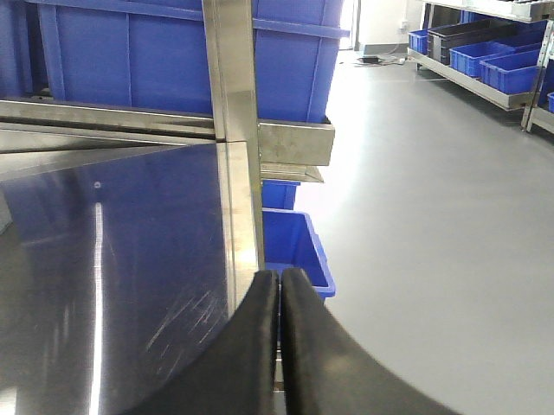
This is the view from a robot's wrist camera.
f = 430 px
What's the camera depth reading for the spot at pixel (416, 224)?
roughly 183.9 cm
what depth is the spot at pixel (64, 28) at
roughly 63.4 cm
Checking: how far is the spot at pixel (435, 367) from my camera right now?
roughly 117.6 cm
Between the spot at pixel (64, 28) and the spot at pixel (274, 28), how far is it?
roughly 30.9 cm
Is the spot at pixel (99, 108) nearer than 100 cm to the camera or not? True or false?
true
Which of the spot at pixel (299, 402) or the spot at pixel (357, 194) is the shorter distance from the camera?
the spot at pixel (299, 402)
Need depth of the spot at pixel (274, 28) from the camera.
roughly 64.5 cm
